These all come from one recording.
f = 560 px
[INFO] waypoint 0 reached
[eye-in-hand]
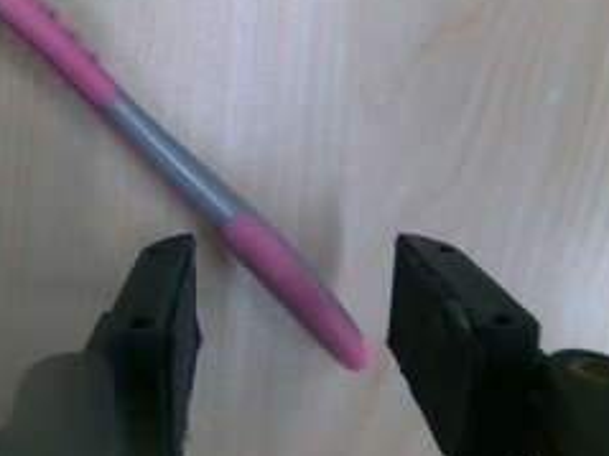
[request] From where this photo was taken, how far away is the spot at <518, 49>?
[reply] 13.4 centimeters
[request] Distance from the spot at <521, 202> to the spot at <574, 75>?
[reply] 3.2 centimeters
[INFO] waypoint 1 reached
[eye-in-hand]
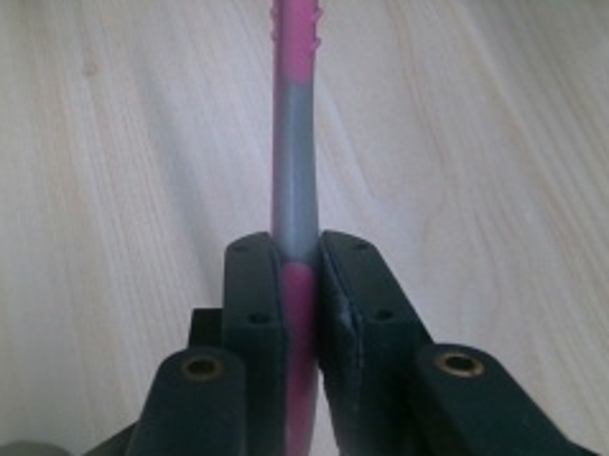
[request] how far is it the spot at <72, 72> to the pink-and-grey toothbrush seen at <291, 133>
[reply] 14.2 centimeters
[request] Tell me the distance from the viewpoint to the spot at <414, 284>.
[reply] 18.1 centimeters
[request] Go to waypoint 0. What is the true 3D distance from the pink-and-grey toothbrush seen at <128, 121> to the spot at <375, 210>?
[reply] 6.0 centimeters
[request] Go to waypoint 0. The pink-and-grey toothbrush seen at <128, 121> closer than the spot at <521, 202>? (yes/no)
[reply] yes
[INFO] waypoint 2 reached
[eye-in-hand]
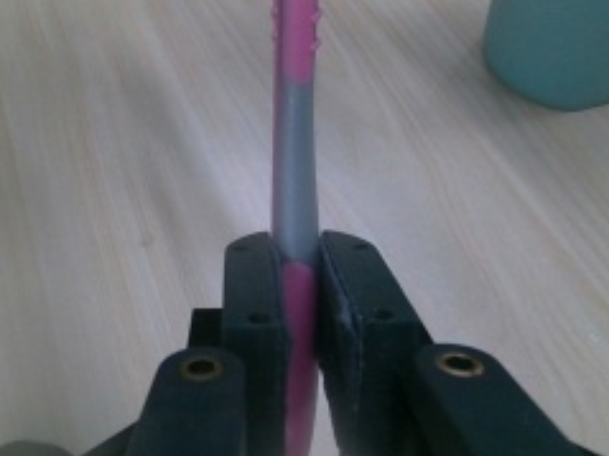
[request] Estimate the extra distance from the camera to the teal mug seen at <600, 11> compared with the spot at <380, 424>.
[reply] 12.5 centimeters
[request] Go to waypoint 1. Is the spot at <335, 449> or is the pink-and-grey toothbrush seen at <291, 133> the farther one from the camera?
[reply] the spot at <335, 449>
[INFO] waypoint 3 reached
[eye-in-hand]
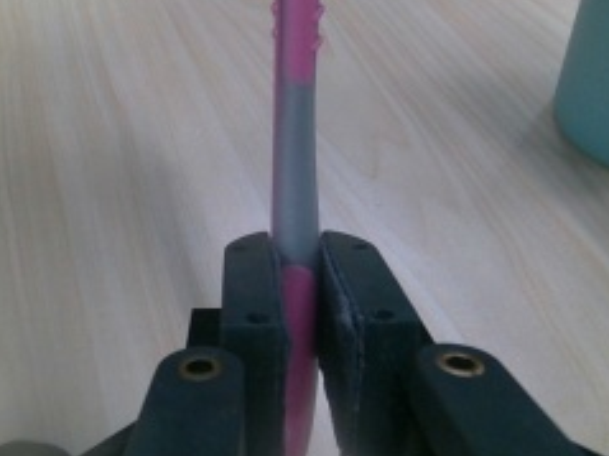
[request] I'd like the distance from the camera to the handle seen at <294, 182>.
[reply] 9.5 centimeters
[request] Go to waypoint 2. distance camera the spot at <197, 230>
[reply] 21.5 centimeters
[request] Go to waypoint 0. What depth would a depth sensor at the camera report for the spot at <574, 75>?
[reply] 14.1 centimeters
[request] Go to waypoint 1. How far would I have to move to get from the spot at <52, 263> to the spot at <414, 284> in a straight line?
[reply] 11.6 centimeters
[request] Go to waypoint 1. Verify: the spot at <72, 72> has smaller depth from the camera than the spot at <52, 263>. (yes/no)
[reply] no
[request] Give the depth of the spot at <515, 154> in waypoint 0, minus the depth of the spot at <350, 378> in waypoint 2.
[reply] 6.1 centimeters
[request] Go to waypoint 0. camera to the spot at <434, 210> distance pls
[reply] 13.6 centimeters
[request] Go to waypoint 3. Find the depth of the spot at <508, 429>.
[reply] 6.1 centimeters
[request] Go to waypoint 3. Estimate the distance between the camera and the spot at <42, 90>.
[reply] 29.1 centimeters
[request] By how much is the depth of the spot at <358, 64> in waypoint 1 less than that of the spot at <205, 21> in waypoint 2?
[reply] 7.0 centimeters
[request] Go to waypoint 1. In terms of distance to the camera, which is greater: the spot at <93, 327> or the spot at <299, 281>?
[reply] the spot at <93, 327>
